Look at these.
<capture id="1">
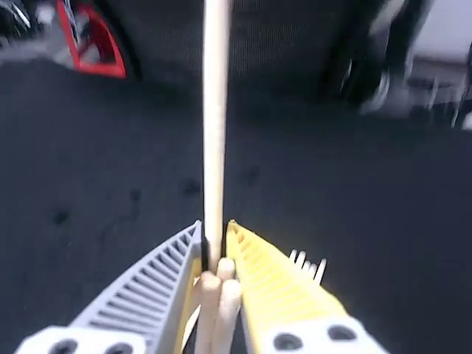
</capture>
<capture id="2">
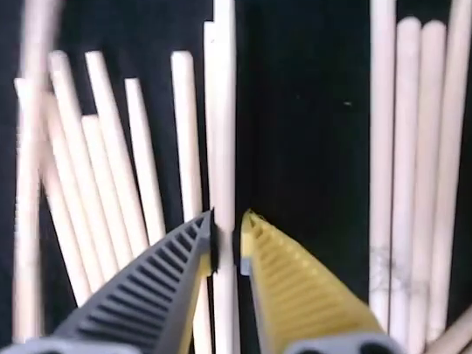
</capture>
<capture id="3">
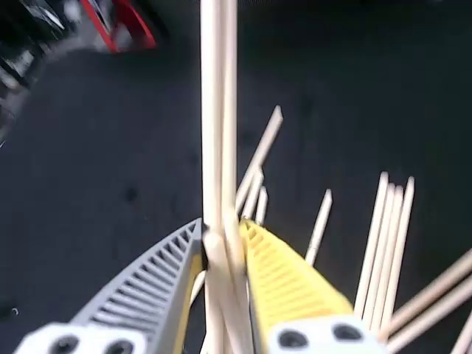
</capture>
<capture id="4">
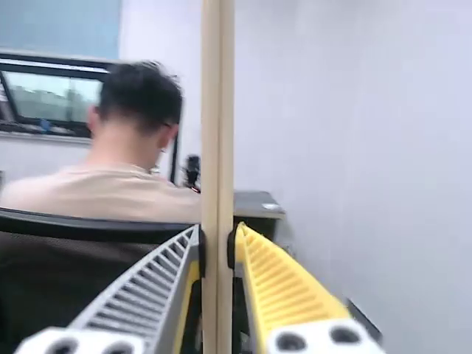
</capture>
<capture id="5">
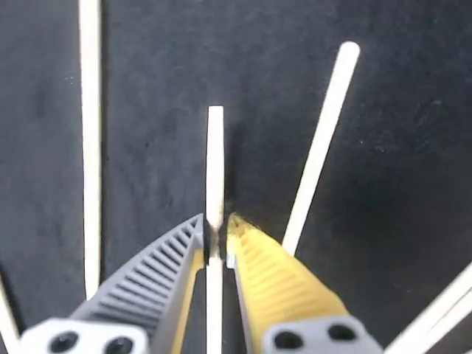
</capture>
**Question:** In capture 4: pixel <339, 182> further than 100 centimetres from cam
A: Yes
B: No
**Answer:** A

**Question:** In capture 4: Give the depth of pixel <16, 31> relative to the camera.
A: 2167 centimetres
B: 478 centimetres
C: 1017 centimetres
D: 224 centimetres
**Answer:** D

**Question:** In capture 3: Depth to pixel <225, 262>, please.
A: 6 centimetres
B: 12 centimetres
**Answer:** B

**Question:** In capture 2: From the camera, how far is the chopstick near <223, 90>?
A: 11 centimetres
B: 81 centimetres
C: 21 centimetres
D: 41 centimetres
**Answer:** A

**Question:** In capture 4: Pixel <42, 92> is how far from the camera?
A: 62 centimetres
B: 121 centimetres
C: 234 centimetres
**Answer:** C

